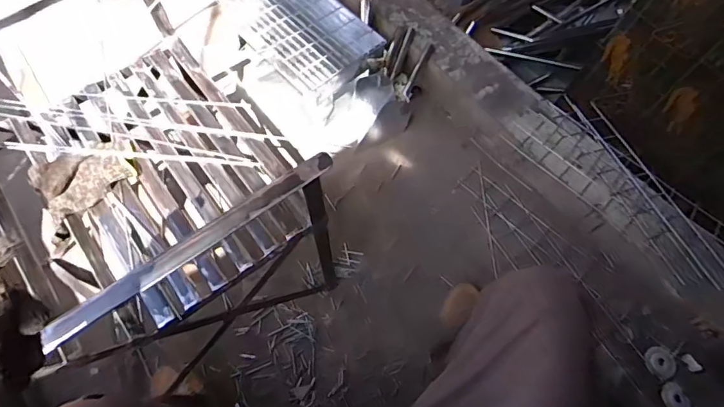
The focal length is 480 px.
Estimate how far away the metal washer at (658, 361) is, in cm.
95.5
